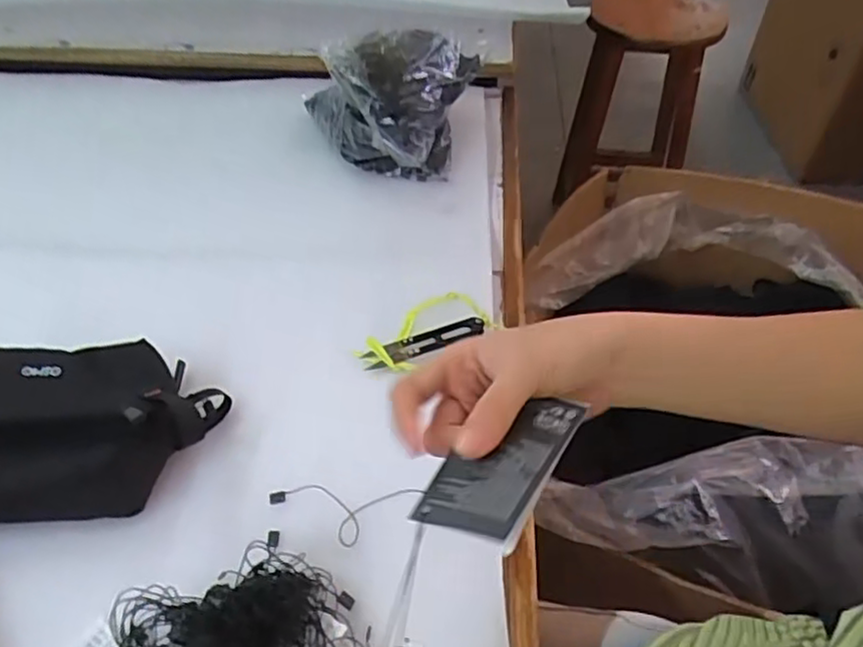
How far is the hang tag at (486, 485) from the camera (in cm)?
30.4
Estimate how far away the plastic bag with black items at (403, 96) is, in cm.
70.0
